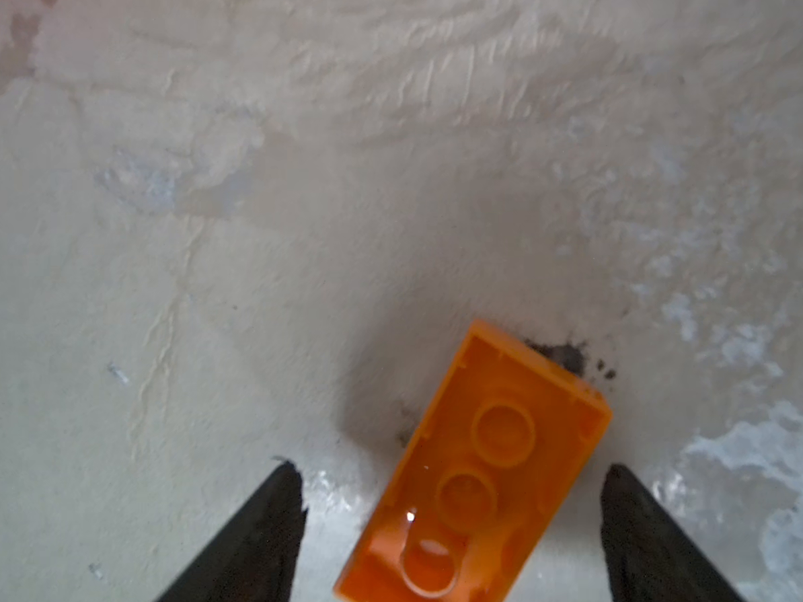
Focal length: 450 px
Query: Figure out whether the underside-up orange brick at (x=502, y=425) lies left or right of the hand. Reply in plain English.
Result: To bring the tool in line with the underside-up orange brick at (x=502, y=425), nudge it right.
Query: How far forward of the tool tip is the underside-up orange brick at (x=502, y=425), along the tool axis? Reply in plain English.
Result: Ignoring sideways offset, the underside-up orange brick at (x=502, y=425) is ahead of the fingertips along the tool axis by 7 mm.
